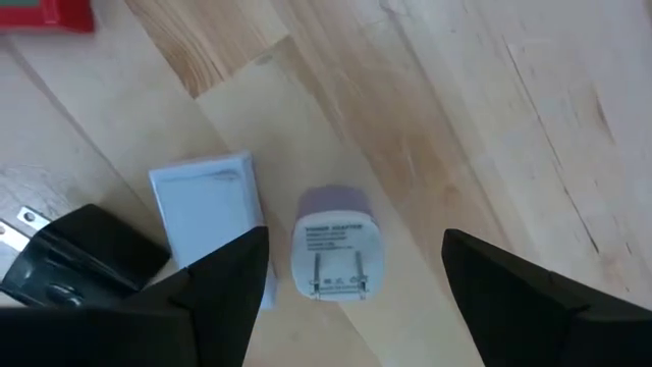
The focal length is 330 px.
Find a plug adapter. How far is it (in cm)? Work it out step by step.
Location: (335, 256)
Opposite edges: (291, 243), (383, 243)
Apparent size = 383 - 291 = 92 px
True size ≈ 2.9 cm
Distance from the camera = focal length · true size / apparent size = 330 · 2.9 / 92 = 10.4 cm
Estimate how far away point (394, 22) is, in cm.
11.8
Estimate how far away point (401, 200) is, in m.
0.14
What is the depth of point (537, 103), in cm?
12.6
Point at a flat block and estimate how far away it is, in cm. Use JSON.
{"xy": [211, 209], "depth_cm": 12.1}
